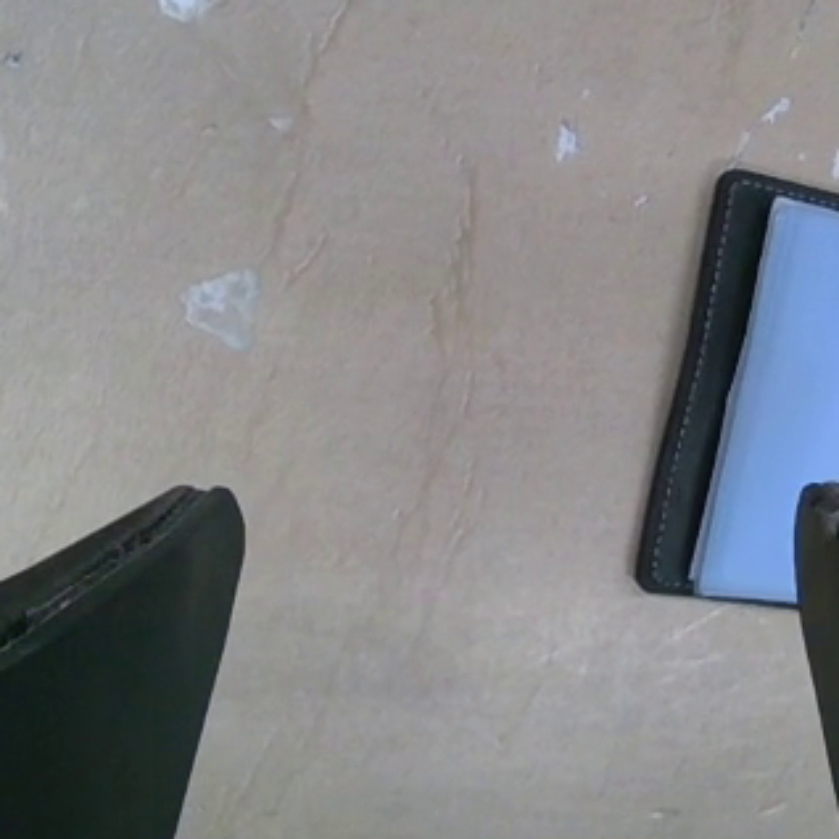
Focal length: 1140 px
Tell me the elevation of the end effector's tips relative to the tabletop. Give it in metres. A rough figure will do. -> The tool tip's height over the tabletop is 0.11 m.
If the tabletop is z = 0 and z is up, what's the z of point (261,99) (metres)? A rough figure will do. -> Measured up from the tabletop, point (261,99) is at 0.00 m.
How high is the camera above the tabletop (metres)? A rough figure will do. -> The lens's height over the tabletop is 0.26 m.
